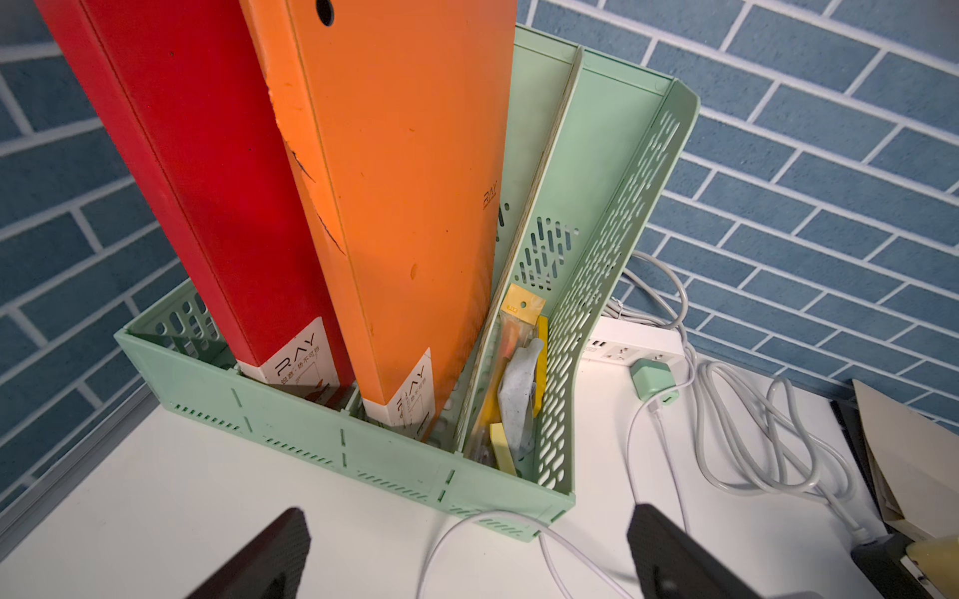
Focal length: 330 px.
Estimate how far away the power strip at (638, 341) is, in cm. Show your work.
Physical span ≈ 4.8 cm
Opposite edges: (634, 363), (642, 324)
Apparent span = √((642 − 634)² + (363 − 324)²) = 40 px
Distance = focal length × physical span / apparent span = 330 × 4.8 / 40 = 39.6 cm
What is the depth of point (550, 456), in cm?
28.7
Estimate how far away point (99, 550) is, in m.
0.22
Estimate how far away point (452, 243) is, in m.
0.26
